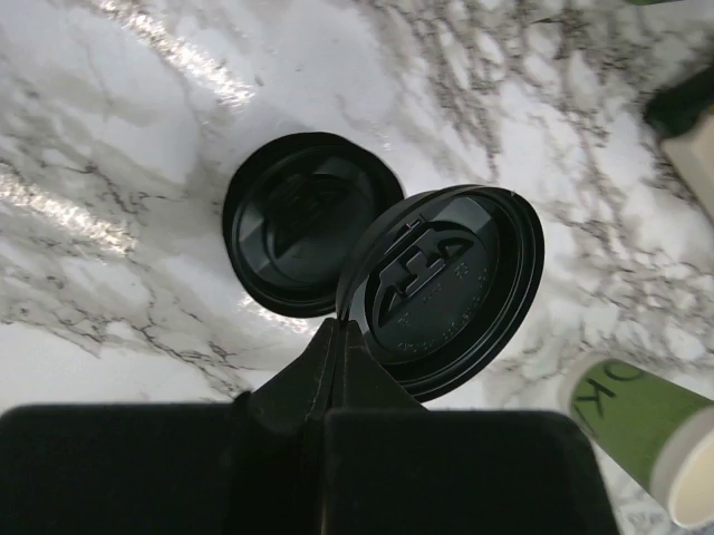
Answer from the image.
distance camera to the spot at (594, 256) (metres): 0.335
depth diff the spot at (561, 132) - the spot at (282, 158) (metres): 0.090
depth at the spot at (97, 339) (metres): 0.230
